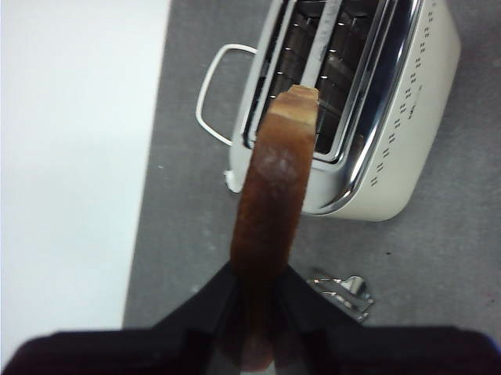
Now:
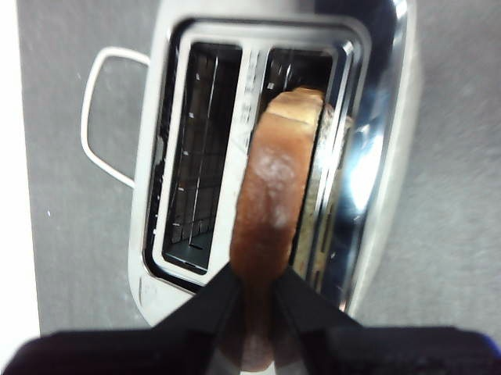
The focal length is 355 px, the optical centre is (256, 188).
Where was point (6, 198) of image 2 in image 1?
[133, 150]
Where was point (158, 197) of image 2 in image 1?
[258, 97]
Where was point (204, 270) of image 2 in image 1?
hidden
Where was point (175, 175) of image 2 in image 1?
[271, 84]
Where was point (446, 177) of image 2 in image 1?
[476, 130]
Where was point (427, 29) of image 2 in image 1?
[468, 21]
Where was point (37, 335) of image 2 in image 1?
[130, 264]
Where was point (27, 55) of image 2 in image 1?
[168, 52]
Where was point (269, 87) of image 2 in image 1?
[340, 22]
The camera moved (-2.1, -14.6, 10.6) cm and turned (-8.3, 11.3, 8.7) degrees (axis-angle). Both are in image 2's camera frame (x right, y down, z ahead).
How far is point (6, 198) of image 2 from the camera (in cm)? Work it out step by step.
Same point in image 1: (133, 150)
Lens distortion: small
Without the rotation = (133, 150) rotated by (8.3, -11.3, -8.7) degrees = (34, 118)
Shift in y = 118 - 198 = -80 px
Pixels from centre = 118 - 188 = -70 px
Depth = (focal length * move down - pixels from centre * move ahead) / shift = (355 * (-14.6) - (-70) * 10.6) / (-80) = (-5183 - (-742)) / (-80) = -4441 / (-80) = 55.5 cm
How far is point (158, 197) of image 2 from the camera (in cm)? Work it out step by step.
Same point in image 1: (258, 97)
Lens distortion: small
Without the rotation = (258, 97) rotated by (8.3, -11.3, -8.7) degrees = (166, 43)
Shift in y = 43 - 197 = -154 px
Pixels from centre = 43 - 188 = -145 px
Depth = (focal length * move down - pixels from centre * move ahead) / shift = (355 * (-14.6) - (-145) * 10.6) / (-154) = (-5183 - (-1537)) / (-154) = -3646 / (-154) = 23.7 cm
